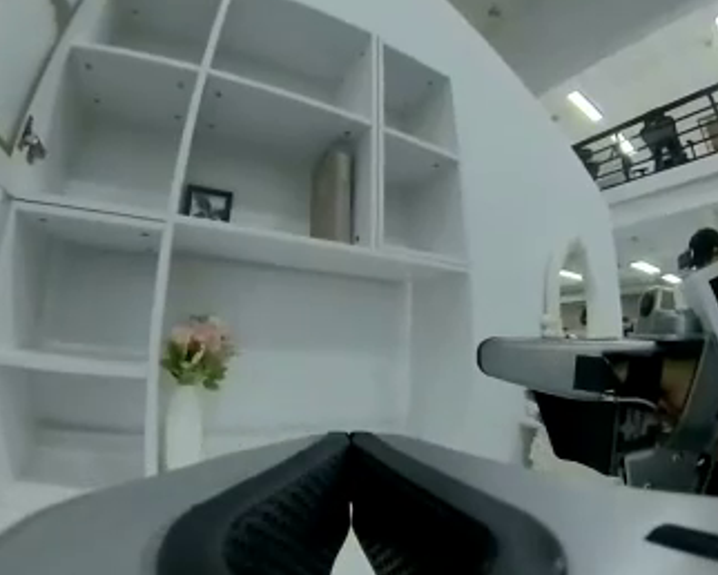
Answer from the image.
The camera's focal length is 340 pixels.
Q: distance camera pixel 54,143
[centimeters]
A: 47.9 centimeters
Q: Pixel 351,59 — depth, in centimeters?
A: 87.7 centimeters
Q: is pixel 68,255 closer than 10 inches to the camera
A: No
